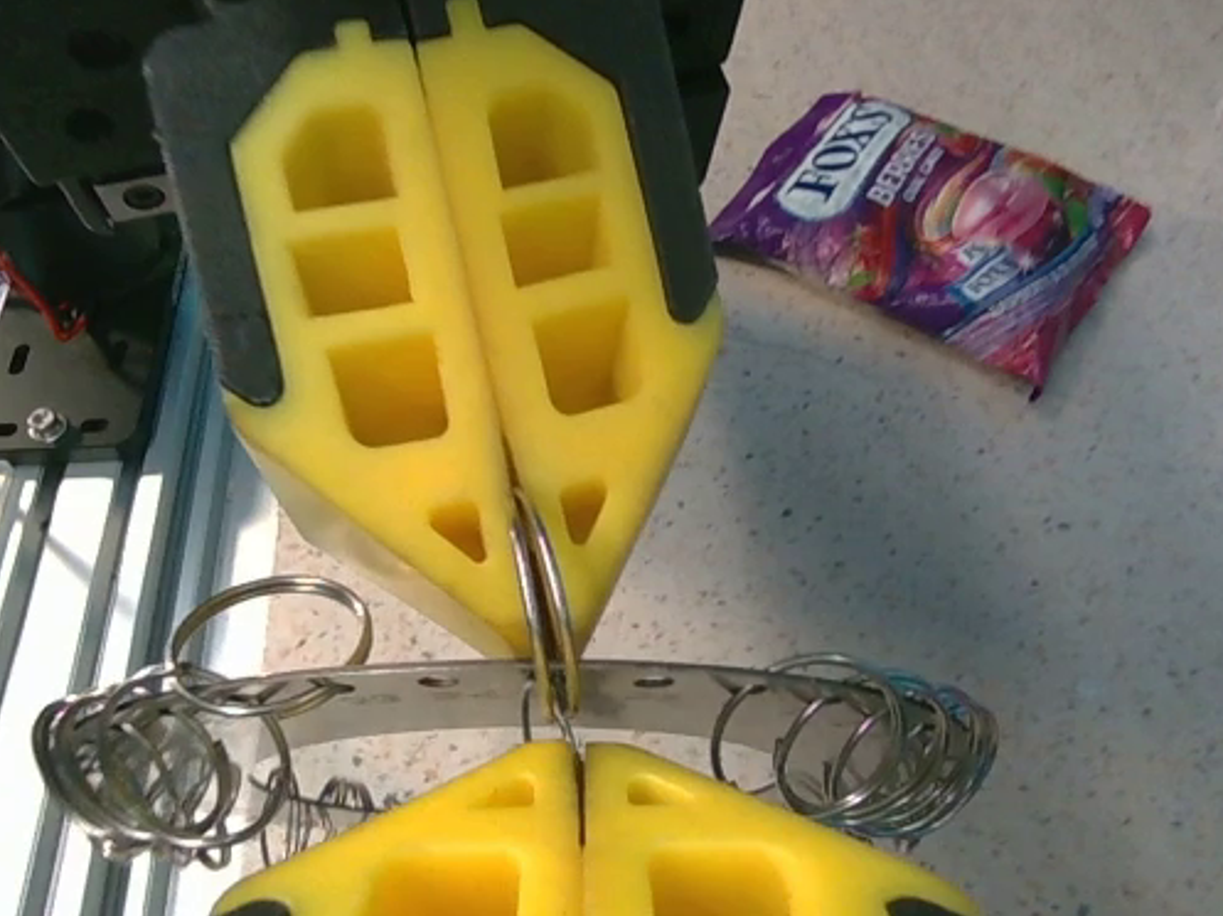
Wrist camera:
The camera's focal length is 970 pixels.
How long is the purple foil snack packet physically?
Approximately 16.1 centimeters.
What's the range from the camera to the purple foil snack packet?
Approximately 39.7 centimeters.
